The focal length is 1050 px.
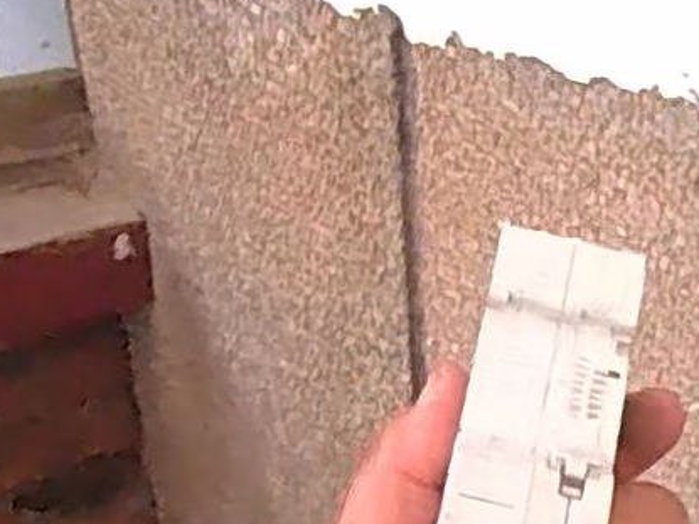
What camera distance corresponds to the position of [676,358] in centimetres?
39.6

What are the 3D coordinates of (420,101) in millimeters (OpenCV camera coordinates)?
(34, -76, 496)

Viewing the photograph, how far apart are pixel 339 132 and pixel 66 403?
0.529 metres

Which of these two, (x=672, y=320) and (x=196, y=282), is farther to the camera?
(x=196, y=282)

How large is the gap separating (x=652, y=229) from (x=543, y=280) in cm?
15.2

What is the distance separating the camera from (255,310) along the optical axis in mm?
732

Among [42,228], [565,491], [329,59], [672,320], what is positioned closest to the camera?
[565,491]

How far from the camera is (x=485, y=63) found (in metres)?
0.440

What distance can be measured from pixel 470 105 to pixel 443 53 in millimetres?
28

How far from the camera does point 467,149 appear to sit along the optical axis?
0.474 meters

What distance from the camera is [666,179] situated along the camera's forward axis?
0.373m

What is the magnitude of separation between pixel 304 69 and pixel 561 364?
36.7 centimetres

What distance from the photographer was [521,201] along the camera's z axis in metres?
0.449

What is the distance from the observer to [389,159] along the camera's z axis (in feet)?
1.759

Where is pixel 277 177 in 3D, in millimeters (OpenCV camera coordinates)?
(-44, -52, 645)

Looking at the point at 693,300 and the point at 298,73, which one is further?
the point at 298,73

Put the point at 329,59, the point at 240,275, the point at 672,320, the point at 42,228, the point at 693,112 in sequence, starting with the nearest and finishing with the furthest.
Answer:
the point at 693,112, the point at 672,320, the point at 329,59, the point at 240,275, the point at 42,228

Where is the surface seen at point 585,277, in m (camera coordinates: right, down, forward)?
(0.057, 0.004, 0.249)

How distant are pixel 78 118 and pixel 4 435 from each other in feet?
0.967

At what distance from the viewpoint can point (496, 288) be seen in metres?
0.249

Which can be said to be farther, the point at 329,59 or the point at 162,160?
the point at 162,160

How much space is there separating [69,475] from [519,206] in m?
0.691

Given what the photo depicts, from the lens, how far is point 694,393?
39.2 centimetres
